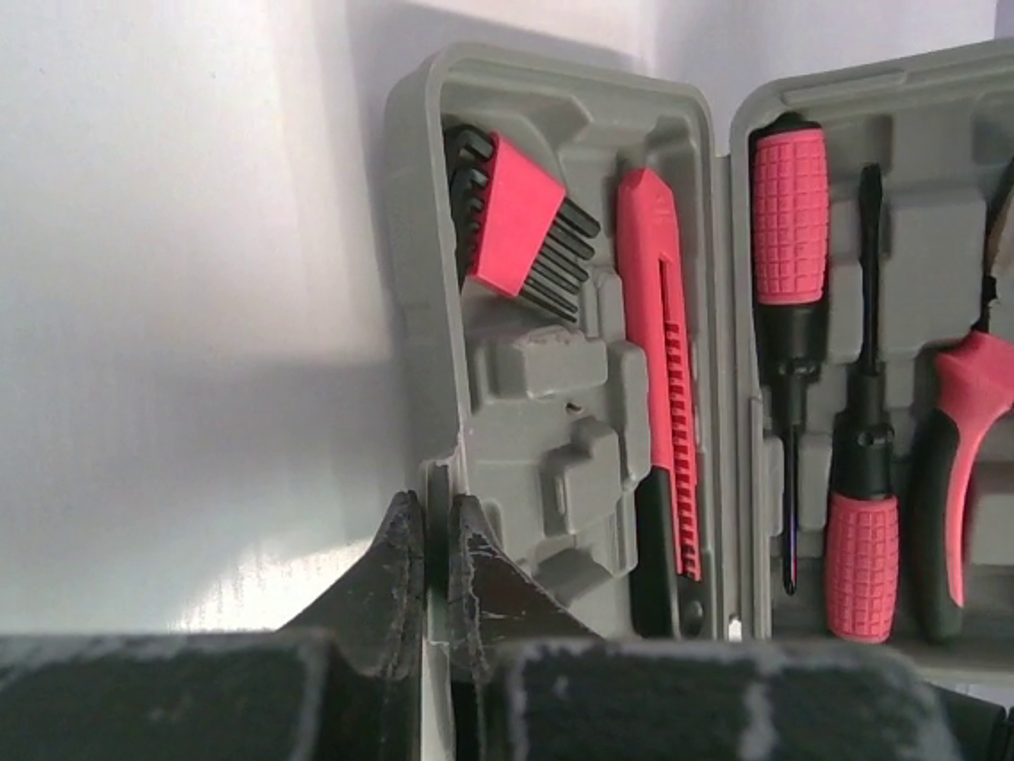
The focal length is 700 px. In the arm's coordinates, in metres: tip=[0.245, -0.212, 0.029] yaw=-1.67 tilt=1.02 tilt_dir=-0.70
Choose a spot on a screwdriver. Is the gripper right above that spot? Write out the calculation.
Screwdriver: pixel (790, 159)
Spot straight below the gripper: (378, 501)
Gap right in the image ≈ 0.125 m
Gap up in the image ≈ 0.093 m
Image right, in the arm's axes = (cos(yaw), sin(yaw)) = (cos(-1.67), sin(-1.67)) = (-0.099, -0.995)
Image up, in the arm's axes = (-sin(yaw), cos(yaw)) = (0.995, -0.099)
Move = gap right × image right + gap up × image up = 0.125 × (-0.099, -0.995) + 0.093 × (0.995, -0.099) = (0.080, -0.134) m
New position = tip + move = (0.245, -0.212) + (0.080, -0.134) = (0.325, -0.346) m
Distance to move = √(0.080² + (-0.134)²) = 0.156 m
Lined up (within 0.02 m)? 0.156 ≥ 0.02, so no
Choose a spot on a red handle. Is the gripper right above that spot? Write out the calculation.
Red handle: pixel (861, 574)
Spot straight below the gripper: (378, 501)
Gap right in the image ≈ 0.165 m
Gap up in the image ≈ -0.042 m
Image right, in the arm's axes = (cos(yaw), sin(yaw)) = (cos(-1.67), sin(-1.67)) = (-0.099, -0.995)
Image up, in the arm's axes = (-sin(yaw), cos(yaw)) = (0.995, -0.099)
Move = gap right × image right + gap up × image up = 0.165 × (-0.099, -0.995) + (-0.042) × (0.995, -0.099) = (-0.058, -0.160) m
New position = tip + move = (0.245, -0.212) + (-0.058, -0.160) = (0.187, -0.372) m
Distance to move = √((-0.058)² + (-0.160)²) = 0.170 m
Lined up (within 0.02 m)? 0.170 ≥ 0.02, so no
